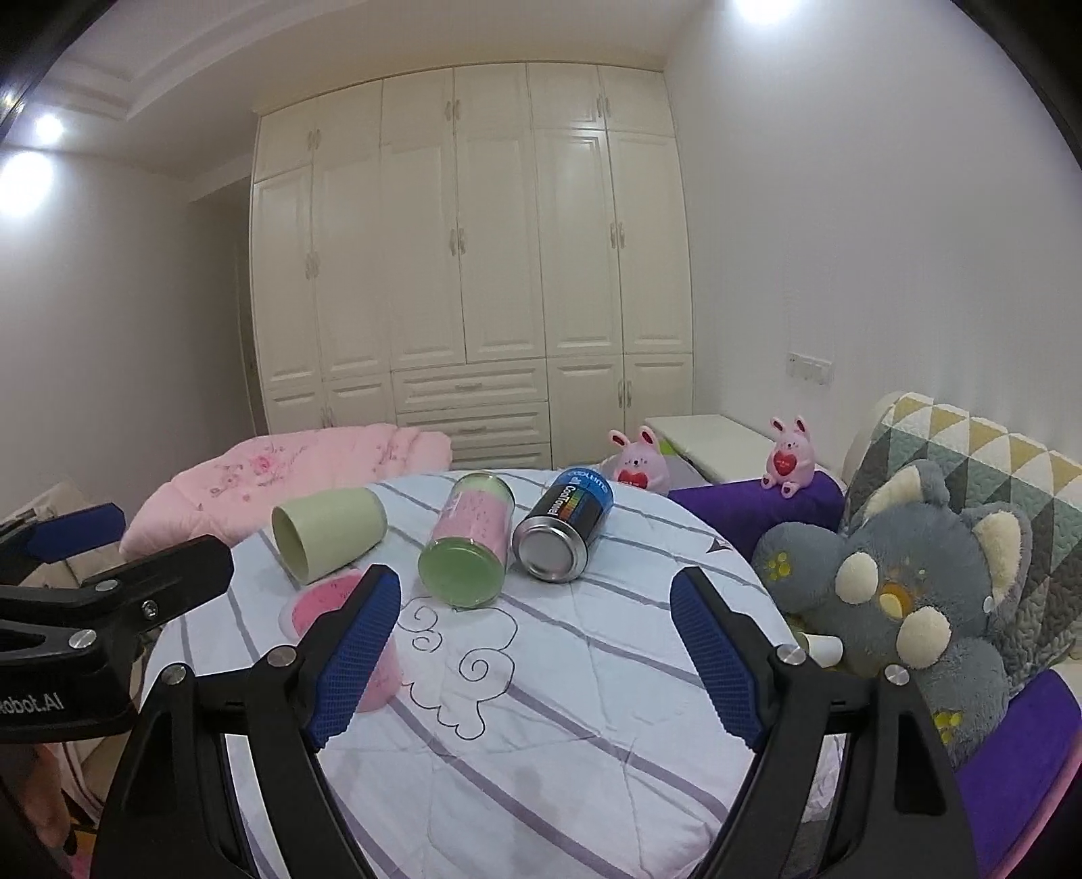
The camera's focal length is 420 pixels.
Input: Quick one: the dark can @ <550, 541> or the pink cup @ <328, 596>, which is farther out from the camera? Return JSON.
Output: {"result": "dark can"}
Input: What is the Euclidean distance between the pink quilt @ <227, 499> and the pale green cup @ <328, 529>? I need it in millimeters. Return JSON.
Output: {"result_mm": 825}
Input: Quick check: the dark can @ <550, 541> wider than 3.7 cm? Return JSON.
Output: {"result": true}
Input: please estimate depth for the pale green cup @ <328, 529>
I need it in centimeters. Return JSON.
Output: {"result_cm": 34.2}
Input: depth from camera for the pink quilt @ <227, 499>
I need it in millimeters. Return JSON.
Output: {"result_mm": 882}
